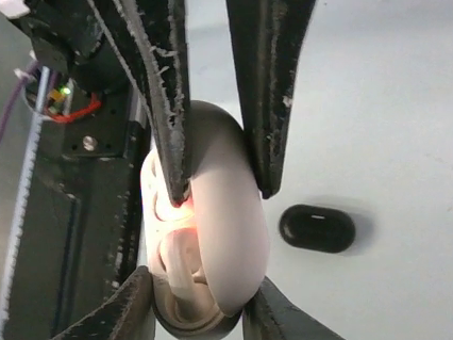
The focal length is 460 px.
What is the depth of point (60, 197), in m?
0.485
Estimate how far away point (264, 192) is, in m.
0.125
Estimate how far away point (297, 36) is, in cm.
10.1
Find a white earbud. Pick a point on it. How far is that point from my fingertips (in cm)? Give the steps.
Where the fingertips would meet: at (200, 276), depth ≈ 14.9 cm
White earbud: at (206, 237), depth ≈ 10.8 cm
Forward = object depth − fingertip depth = 10.8 − 14.9 = -4.1 cm
Right of the fingertips ≈ 0.2 cm
Down from the fingertips ≈ -1.4 cm
Total distance = √(forward² + right² + down²) = √((-4.1)² + 0.2² + (-1.4)²) = 4.3 cm
